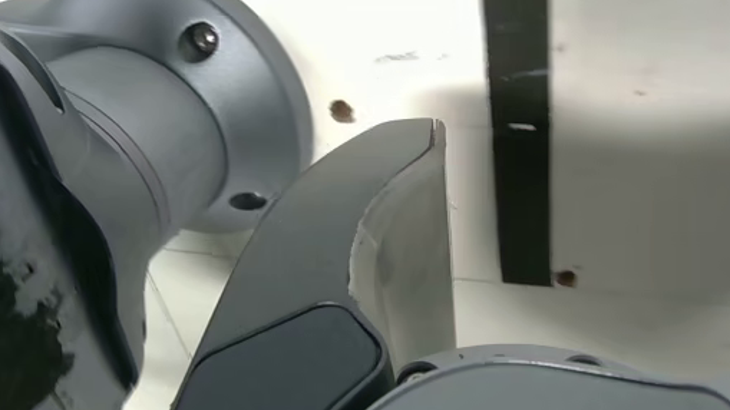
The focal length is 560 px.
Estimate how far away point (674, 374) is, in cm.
22.6
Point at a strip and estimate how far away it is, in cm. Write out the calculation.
Location: (517, 62)
Opposite edges: (486, 64), (548, 61)
Size in pixels = sqrt((548 - 486)**2 + (64 - 61)**2) = 62 px
Physical size ~ 1.9 cm
Depth = focal length * physical size / size in pixels = 560 * 1.9 / 62 = 17.2 cm
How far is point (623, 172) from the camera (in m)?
0.18
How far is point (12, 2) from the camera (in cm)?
20.0
